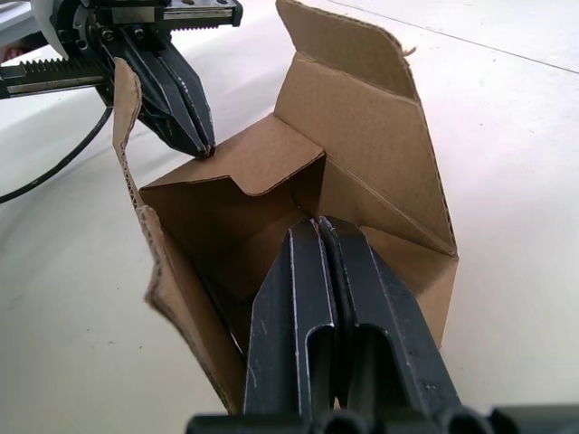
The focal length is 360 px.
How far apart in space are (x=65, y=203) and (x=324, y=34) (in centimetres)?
21.1

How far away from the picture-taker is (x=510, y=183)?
16.3 cm

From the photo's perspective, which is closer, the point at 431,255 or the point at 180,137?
the point at 431,255

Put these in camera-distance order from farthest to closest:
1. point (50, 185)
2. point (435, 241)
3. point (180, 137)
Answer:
point (50, 185)
point (180, 137)
point (435, 241)

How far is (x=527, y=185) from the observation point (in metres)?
0.160

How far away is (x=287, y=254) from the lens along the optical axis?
2.90 inches

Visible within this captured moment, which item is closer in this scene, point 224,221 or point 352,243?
point 352,243

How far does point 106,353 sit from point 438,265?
0.467 feet

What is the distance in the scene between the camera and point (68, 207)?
230 millimetres

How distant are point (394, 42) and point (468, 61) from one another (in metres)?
0.198

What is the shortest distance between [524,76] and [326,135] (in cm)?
16.7

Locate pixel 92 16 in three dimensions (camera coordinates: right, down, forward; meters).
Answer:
(-0.083, -0.084, 0.148)

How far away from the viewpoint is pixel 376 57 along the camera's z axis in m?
0.086

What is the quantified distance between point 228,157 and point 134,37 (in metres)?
0.071

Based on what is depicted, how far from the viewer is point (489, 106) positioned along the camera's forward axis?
0.664 feet

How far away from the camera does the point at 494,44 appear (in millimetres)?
245

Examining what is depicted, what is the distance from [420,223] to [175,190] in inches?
3.72

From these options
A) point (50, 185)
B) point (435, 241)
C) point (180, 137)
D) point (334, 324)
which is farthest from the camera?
point (50, 185)

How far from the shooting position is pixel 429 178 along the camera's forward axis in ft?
0.302

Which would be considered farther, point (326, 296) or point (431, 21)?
point (431, 21)

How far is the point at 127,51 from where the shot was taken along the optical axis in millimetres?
151

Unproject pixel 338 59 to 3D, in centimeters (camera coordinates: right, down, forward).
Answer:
(1.4, -4.5, 10.2)

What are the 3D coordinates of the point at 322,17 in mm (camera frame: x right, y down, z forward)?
(9, -53, 94)
